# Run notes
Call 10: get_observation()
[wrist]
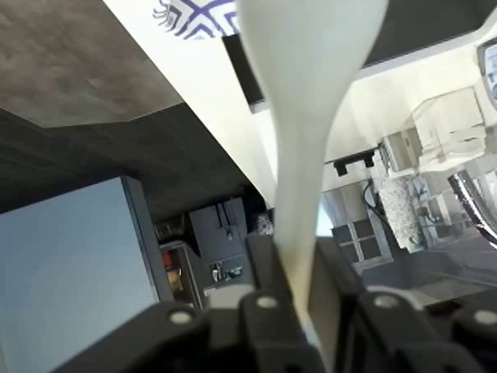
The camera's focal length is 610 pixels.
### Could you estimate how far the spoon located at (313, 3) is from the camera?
15 centimetres

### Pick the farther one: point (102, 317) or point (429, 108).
point (102, 317)

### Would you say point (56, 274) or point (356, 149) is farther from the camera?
point (56, 274)

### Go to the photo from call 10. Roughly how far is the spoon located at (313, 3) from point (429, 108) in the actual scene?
157 centimetres

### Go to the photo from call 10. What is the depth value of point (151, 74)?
352 centimetres

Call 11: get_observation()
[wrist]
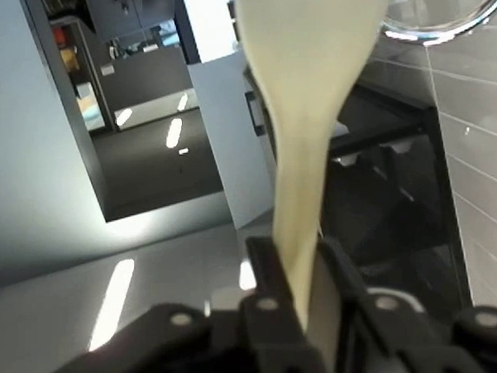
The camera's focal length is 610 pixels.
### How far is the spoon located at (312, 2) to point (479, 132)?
127 centimetres

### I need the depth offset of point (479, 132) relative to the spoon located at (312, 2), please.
118 centimetres

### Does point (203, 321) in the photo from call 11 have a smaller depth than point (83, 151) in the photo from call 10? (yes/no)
yes

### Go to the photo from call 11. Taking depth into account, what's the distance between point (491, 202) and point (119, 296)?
337 centimetres

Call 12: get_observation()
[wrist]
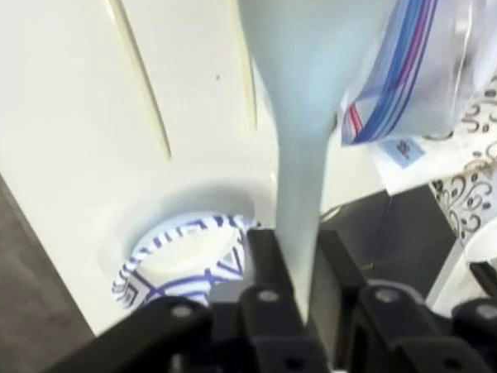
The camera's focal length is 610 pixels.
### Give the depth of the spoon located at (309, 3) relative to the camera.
16 centimetres

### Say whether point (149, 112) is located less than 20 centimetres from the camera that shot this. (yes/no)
no

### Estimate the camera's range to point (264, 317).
12 centimetres

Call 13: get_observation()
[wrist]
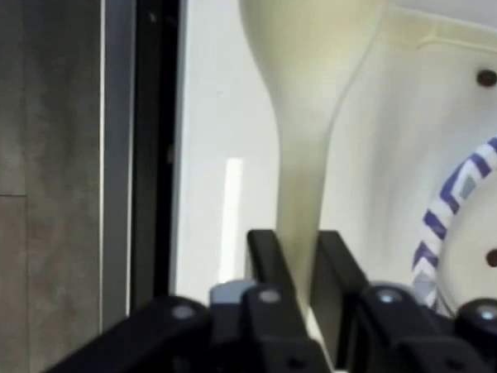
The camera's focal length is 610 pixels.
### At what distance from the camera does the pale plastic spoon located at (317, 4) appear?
16 centimetres

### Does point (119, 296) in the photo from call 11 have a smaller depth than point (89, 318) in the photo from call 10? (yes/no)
yes

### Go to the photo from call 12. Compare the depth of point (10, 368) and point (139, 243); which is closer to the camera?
point (139, 243)

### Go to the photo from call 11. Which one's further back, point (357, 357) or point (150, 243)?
point (150, 243)

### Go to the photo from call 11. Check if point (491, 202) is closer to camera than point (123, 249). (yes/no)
yes

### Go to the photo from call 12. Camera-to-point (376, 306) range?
13 centimetres

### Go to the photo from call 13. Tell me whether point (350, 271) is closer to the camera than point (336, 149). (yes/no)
yes

